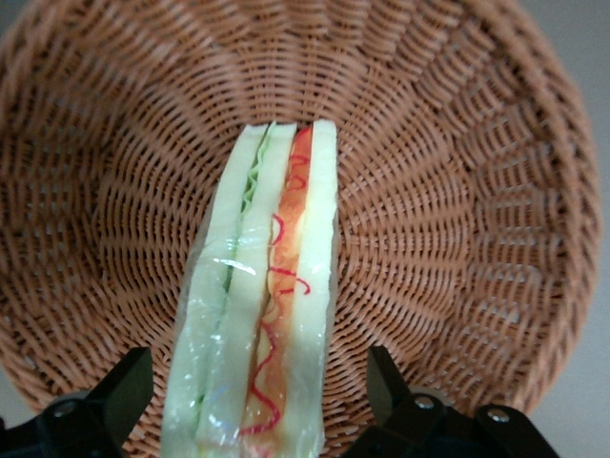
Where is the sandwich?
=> The sandwich is in the round wicker basket.
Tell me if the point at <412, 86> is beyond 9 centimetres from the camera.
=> yes
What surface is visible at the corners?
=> A plain grey surface
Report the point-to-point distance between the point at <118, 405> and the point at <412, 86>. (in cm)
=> 19.1
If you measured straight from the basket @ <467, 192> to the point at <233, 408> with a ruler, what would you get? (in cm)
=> 16.3
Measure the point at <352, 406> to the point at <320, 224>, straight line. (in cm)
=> 13.9
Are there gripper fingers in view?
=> Yes, two black gripper fingers are visible at the bottom edge.
